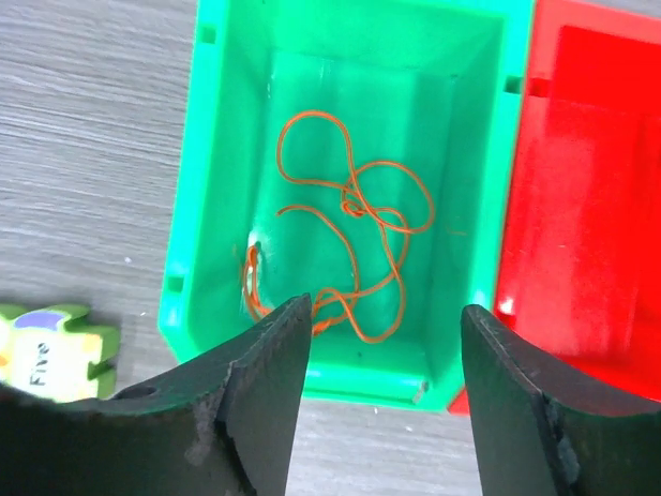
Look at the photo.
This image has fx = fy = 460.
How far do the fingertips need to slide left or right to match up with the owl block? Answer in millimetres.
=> left by 166
